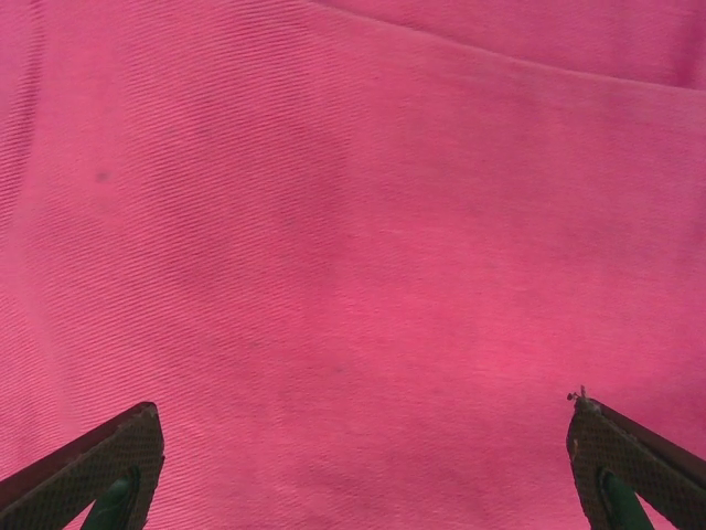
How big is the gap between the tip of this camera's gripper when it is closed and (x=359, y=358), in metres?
0.071

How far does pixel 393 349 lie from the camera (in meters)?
0.165

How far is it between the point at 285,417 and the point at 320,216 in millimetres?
79

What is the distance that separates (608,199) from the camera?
0.157m

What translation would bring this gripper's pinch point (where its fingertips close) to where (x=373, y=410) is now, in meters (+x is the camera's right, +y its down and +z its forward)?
(0.004, 0.021, 0.074)

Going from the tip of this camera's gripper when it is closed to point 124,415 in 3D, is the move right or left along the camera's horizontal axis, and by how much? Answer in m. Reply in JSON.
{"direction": "left", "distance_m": 0.047}

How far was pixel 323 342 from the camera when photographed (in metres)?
0.165

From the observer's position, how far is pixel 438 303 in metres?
0.163

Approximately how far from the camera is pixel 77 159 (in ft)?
0.509

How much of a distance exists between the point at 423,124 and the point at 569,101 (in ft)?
0.173

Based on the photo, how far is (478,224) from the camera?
0.522 ft

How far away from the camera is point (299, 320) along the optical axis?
16.4 cm

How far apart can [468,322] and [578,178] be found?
0.066 m

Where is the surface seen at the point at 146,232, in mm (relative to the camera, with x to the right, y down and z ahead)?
(-78, -12, 159)

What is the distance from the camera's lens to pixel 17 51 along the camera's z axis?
0.492 feet

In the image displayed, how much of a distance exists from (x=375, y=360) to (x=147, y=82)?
0.130 meters

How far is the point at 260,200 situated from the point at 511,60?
10.2 centimetres

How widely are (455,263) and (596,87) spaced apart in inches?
3.12

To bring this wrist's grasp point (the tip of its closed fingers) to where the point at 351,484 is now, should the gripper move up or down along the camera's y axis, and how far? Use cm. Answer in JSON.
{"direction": "down", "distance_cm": 5.2}

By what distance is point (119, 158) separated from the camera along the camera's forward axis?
0.508 feet

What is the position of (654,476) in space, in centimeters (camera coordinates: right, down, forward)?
(4.7, 3.3, 6.8)

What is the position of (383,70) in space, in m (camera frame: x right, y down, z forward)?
(0.009, -0.069, 0.152)
